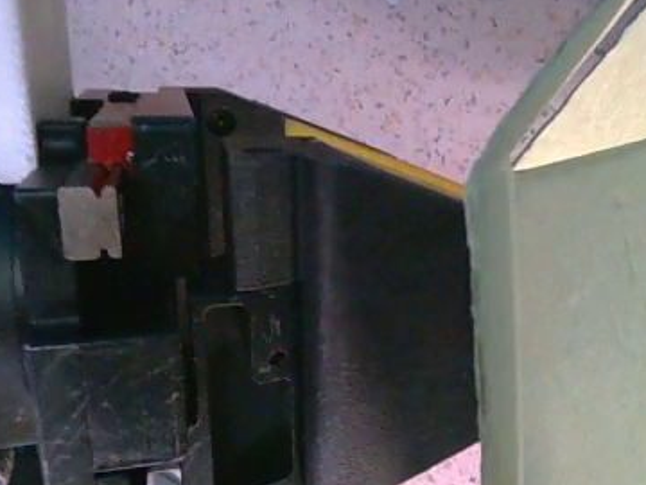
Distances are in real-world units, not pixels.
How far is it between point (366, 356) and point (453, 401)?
0.71 inches

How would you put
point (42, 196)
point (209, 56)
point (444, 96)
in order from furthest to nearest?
point (209, 56) → point (444, 96) → point (42, 196)

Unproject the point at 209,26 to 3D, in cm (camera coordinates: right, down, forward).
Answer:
(-5.0, -9.6, 32.6)

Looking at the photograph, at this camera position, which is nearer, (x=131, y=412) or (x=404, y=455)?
(x=131, y=412)

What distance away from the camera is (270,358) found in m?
0.11

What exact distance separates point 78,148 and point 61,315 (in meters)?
0.03

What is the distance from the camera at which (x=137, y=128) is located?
101 mm

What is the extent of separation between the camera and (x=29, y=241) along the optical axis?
0.09 meters

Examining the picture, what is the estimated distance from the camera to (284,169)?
10.4 cm

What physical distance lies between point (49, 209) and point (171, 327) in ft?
0.07

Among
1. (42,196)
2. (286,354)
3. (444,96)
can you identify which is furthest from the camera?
(444,96)

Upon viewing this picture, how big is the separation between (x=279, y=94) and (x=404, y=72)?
0.06 metres

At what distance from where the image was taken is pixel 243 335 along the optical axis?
0.360ft

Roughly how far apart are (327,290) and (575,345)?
41 millimetres

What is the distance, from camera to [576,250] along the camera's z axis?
0.351 feet

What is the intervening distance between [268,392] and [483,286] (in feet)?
0.14

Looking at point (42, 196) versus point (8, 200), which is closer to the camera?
point (42, 196)

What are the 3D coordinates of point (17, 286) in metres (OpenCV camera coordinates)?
(-0.045, 0.007, 0.109)

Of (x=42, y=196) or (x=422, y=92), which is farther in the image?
(x=422, y=92)

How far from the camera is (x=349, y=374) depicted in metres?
0.11

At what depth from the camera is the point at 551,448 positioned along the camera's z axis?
103 mm

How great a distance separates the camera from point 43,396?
0.300 ft

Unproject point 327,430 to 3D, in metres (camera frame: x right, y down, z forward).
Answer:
(0.001, 0.029, 0.110)
